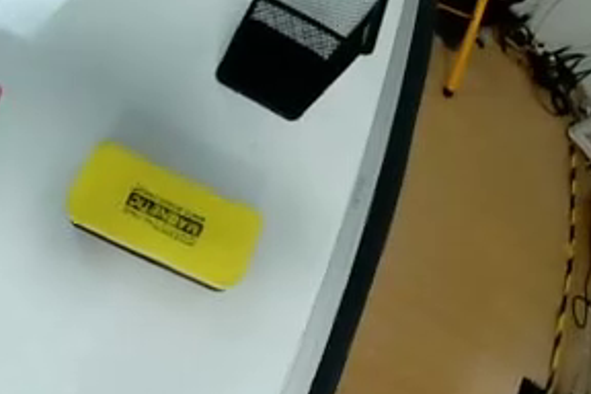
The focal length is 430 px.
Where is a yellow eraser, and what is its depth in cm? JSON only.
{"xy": [126, 202], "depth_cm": 23.6}
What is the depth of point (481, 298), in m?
1.359
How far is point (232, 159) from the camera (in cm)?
29.2
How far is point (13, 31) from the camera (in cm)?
26.2
